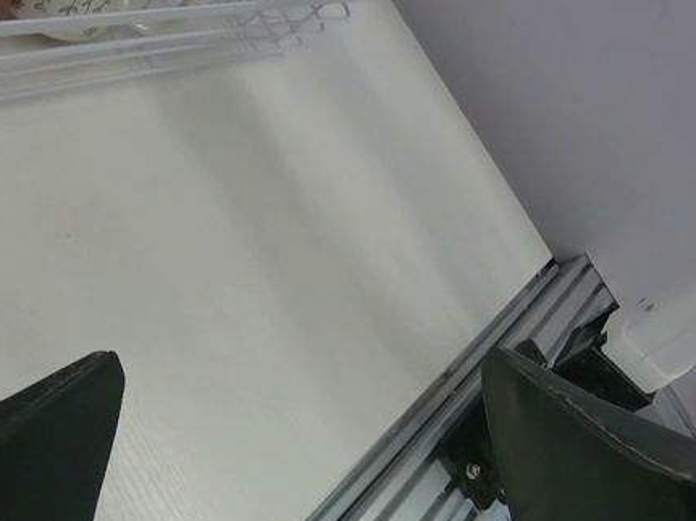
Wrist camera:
deeper object, the spot at (654, 297) vs the spot at (688, 231) = The spot at (688, 231).
distance camera to the desk located at (175, 220) = 18 inches.
closest between the spot at (142, 134) and the spot at (690, 445) = The spot at (690, 445).
Distance (the spot at (690, 445), the desk located at (175, 220)) = 16 inches.
the spot at (601, 370) vs the spot at (635, 70) farther = The spot at (635, 70).
the spot at (167, 337) observed depth = 17 inches.
dist the spot at (601, 370) to the spot at (635, 70) = 15 inches.
